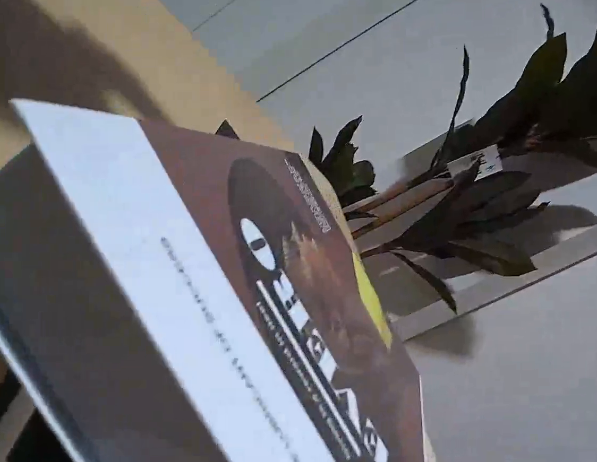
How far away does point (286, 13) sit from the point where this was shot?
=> 89.1 inches.
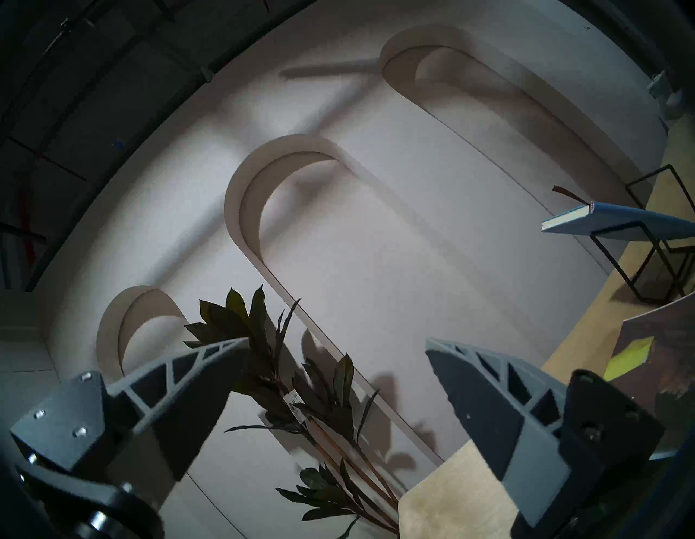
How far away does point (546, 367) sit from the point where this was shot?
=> 16.1 inches.
